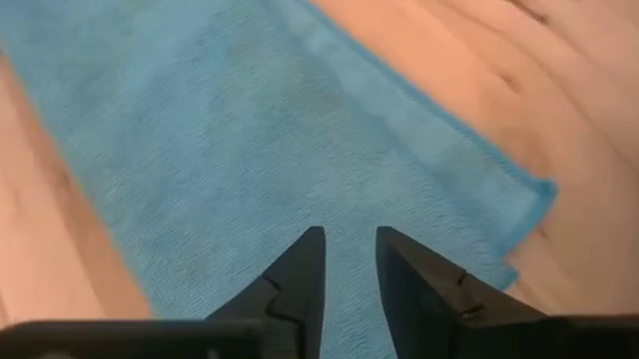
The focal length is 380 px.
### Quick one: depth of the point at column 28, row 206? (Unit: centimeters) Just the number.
19.9

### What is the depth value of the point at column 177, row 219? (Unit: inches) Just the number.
7.2

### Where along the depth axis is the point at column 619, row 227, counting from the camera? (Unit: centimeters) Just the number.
15.4

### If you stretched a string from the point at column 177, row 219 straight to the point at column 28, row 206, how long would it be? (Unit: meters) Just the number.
0.088

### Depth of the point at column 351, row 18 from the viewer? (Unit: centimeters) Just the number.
20.3

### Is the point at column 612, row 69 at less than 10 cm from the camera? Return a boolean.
False

